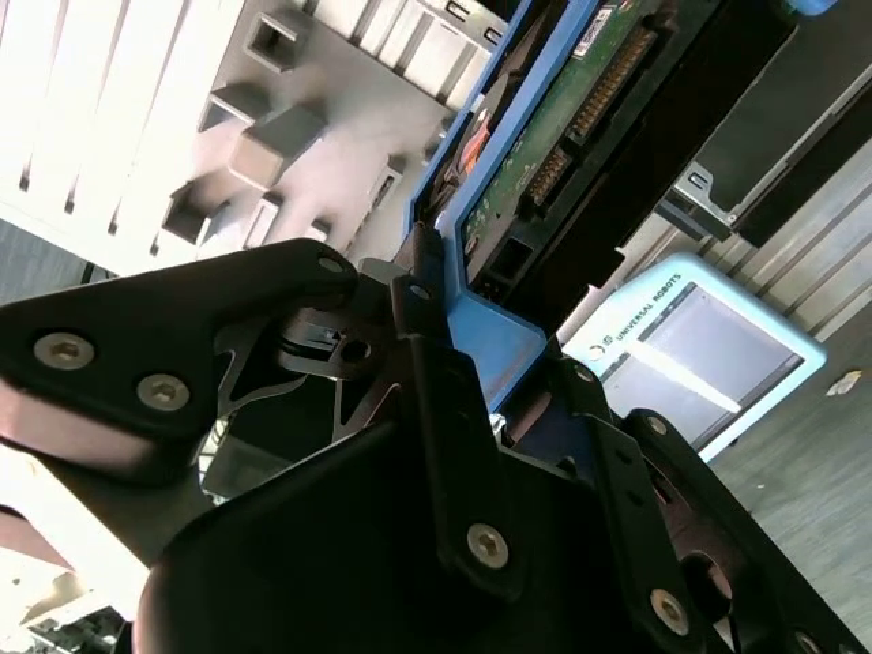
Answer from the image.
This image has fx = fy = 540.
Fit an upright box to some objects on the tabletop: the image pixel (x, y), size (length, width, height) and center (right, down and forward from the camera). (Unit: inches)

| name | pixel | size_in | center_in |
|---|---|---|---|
| gray metal block | [262, 153] | [1.2, 1.1, 5.8] | [-4.1, -5.3, 15.0] |
| gray metal block | [390, 177] | [1.8, 0.6, 1.2] | [-1.6, -4.8, 17.9] |
| gray metal block | [183, 220] | [1.8, 1.8, 1.8] | [-7.9, -4.0, 18.2] |

